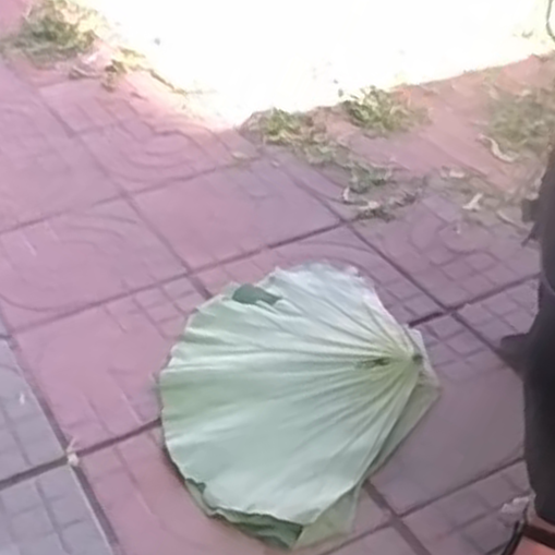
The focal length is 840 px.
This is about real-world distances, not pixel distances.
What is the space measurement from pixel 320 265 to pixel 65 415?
502 mm

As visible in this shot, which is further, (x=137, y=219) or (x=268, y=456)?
(x=137, y=219)

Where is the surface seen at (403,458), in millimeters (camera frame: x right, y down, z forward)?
(168, 239, 1095)

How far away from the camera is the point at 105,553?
973mm

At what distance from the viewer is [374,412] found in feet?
3.540

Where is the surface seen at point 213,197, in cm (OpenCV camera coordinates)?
(-12.1, -14.7, 163.7)

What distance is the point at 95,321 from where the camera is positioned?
134.8 centimetres

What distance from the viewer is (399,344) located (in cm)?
114.5

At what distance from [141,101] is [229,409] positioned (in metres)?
1.062

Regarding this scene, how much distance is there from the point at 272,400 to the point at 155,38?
1472 millimetres

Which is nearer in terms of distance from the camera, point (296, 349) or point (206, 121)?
point (296, 349)

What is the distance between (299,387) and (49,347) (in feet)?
1.362

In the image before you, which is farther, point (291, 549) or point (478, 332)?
point (478, 332)

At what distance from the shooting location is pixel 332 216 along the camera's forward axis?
1572 millimetres

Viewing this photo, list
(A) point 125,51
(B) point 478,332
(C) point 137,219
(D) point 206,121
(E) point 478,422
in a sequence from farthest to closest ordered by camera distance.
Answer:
(A) point 125,51, (D) point 206,121, (C) point 137,219, (B) point 478,332, (E) point 478,422

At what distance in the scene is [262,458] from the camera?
1056 millimetres

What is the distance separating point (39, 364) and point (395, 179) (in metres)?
0.759

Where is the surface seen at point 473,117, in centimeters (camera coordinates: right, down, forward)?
(42.3, -33.9, 187.5)

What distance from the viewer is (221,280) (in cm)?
144.6

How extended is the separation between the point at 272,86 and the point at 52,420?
117.8 centimetres

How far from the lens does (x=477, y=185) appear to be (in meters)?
1.648

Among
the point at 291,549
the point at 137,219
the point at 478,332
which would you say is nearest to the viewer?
the point at 291,549

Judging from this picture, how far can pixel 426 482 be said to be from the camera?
1.052 metres
